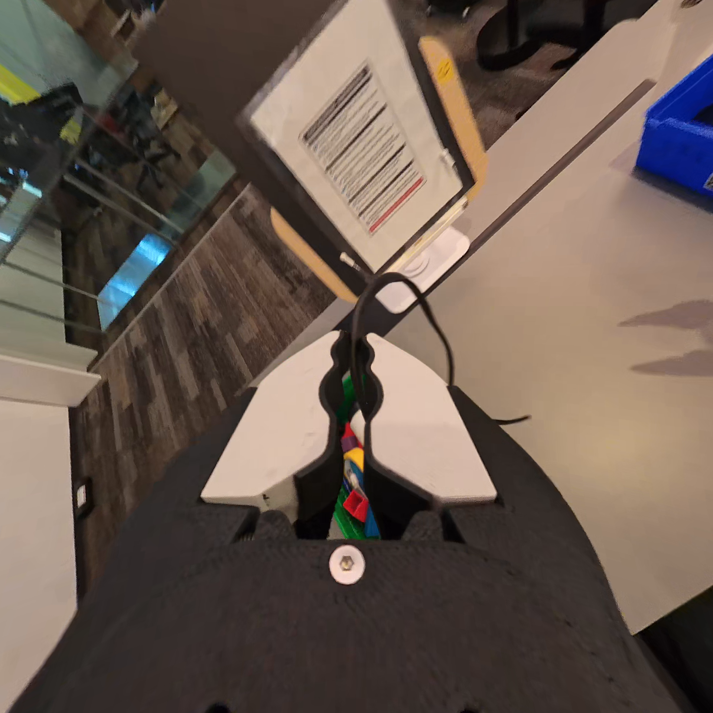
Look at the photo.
The spot at (x=100, y=511) has a depth from the camera of 217 cm.
Along the camera's viewing axis, the spot at (x=313, y=413) is 8 cm out.
The front-to-back separation from the spot at (x=397, y=642) back to the spot at (x=622, y=485) is 39 cm.
The extra depth of the spot at (x=85, y=465) over the spot at (x=572, y=420) is 197 cm.
Seen from the camera, the spot at (x=573, y=658) lies at a depth of 4 cm.
The 3D distance between the spot at (x=573, y=658) and the spot at (x=572, y=420) comes to 54 cm.
The distance of the spot at (x=313, y=413) from the spot at (x=100, y=511) is about 300 cm.
As the crow flies, the spot at (x=397, y=642) to the spot at (x=622, y=485) is 56 cm.
